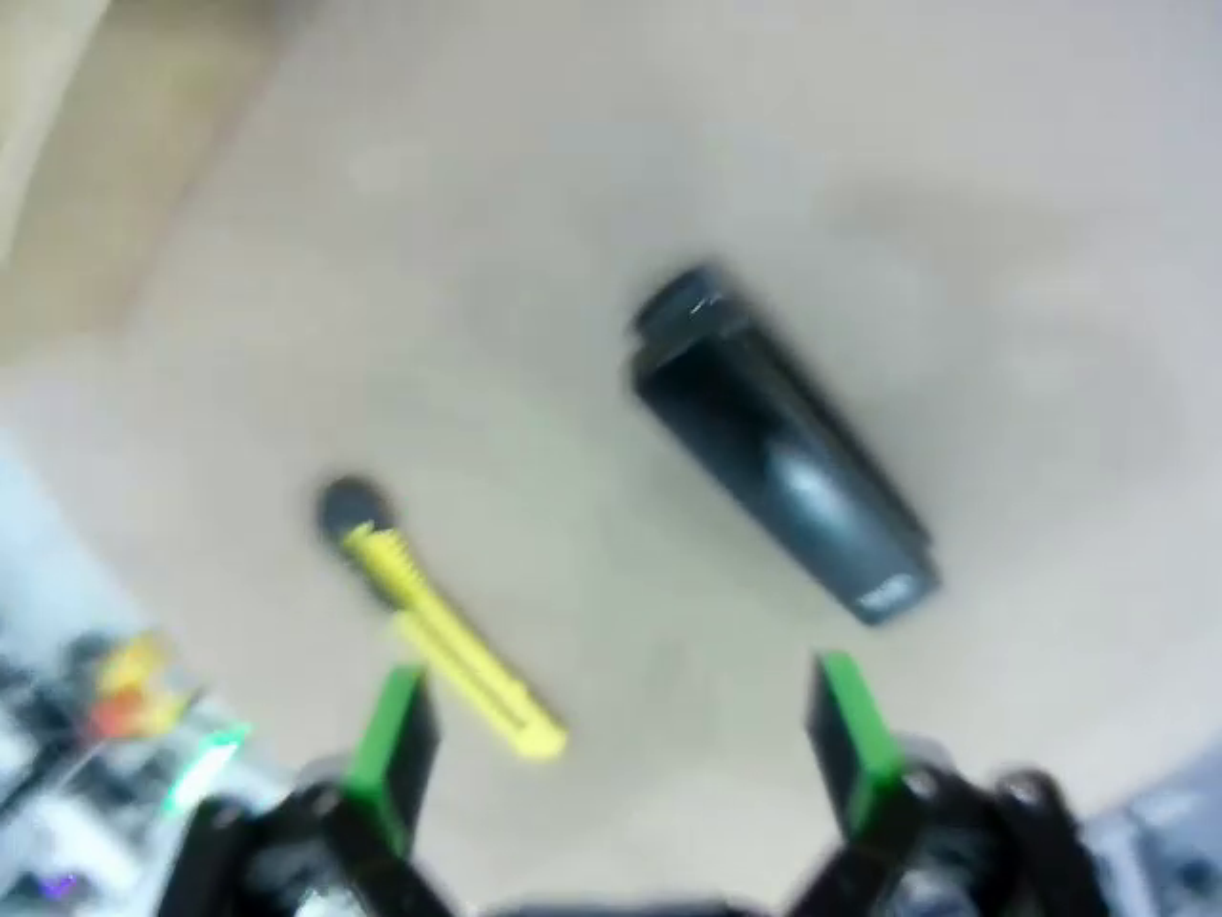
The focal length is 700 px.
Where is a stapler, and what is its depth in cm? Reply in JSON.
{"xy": [779, 446], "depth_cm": 16.8}
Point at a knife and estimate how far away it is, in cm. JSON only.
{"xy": [445, 633], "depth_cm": 27.2}
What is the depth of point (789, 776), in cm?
27.8
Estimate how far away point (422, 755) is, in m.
0.136
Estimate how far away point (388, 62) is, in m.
0.192
